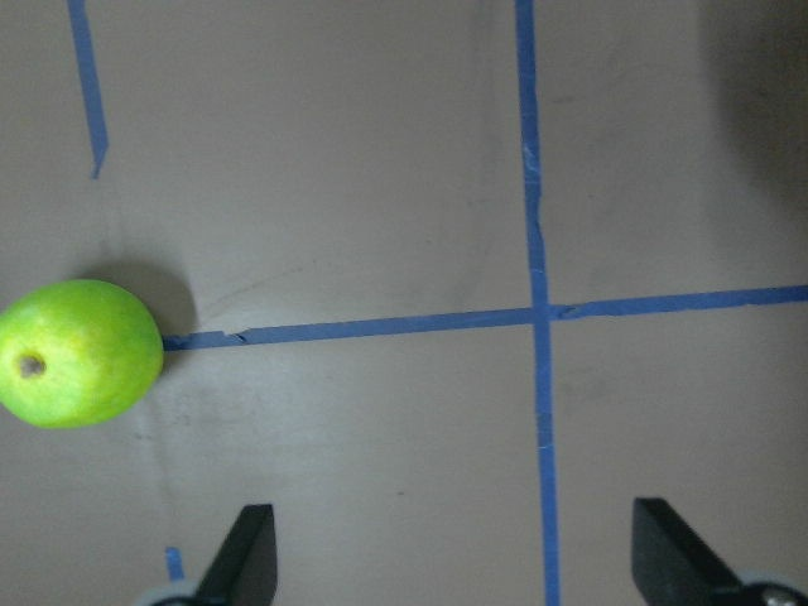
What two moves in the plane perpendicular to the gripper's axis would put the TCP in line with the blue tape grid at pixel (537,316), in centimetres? 6.5 centimetres right, 2.9 centimetres up
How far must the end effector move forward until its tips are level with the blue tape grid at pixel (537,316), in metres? About 0.191 metres
